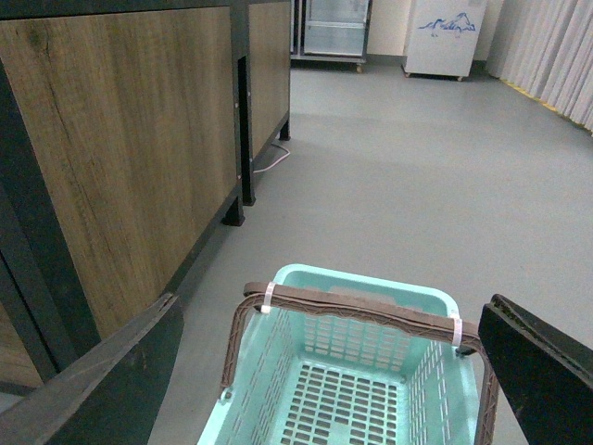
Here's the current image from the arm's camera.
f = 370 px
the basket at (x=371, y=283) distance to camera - 0.596 meters
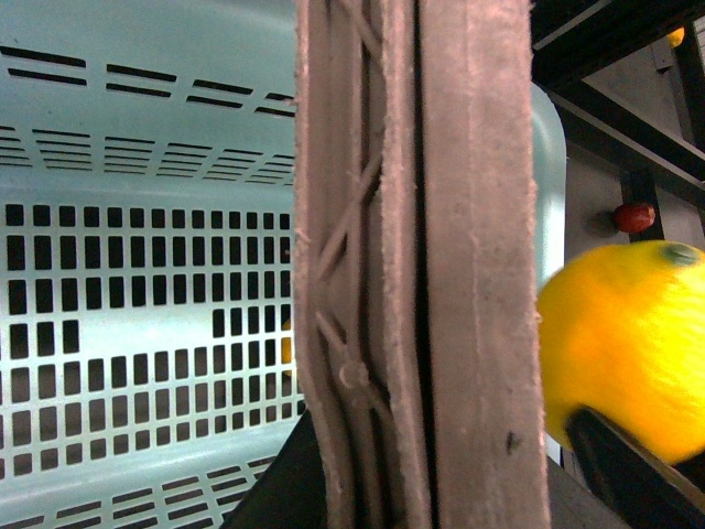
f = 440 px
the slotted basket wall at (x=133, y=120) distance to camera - 0.179 meters
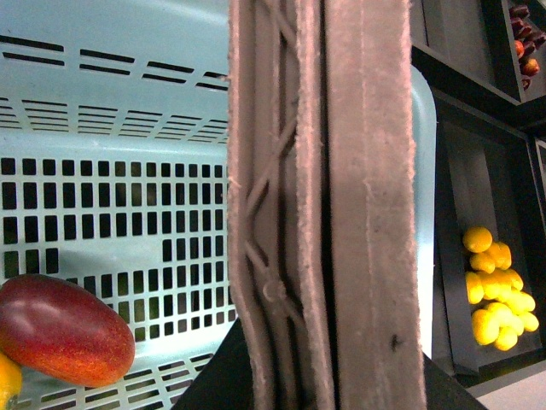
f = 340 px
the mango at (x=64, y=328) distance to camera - 0.228 meters
